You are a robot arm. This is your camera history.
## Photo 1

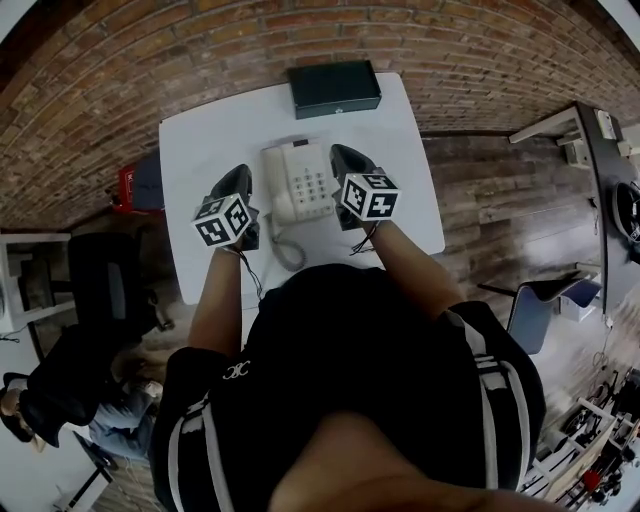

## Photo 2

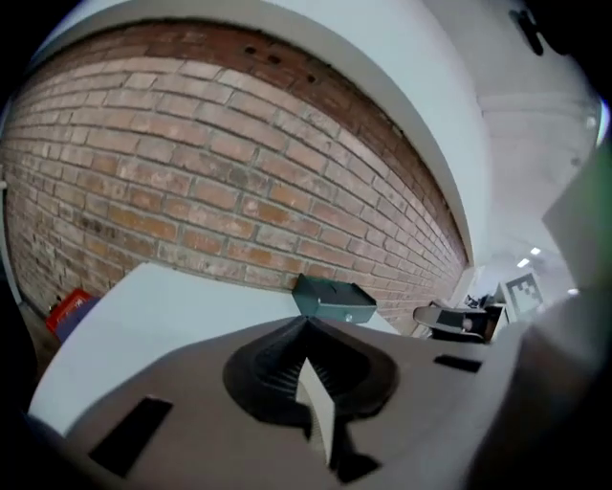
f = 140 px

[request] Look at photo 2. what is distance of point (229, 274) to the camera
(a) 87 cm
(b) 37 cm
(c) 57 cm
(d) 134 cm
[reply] (b)
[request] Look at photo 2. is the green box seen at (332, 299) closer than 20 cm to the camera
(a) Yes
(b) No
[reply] (b)
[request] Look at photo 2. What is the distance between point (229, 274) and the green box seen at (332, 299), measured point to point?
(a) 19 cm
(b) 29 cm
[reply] (b)
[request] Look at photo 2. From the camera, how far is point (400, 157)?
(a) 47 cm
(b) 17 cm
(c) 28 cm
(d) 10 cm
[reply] (a)
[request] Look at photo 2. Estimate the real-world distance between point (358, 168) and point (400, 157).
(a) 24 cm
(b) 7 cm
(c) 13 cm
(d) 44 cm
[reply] (a)
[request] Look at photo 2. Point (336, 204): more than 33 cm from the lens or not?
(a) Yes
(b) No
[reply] (a)
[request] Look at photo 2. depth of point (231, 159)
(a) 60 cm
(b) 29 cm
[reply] (b)
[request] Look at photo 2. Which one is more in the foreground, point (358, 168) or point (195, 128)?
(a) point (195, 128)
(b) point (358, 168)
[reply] (a)
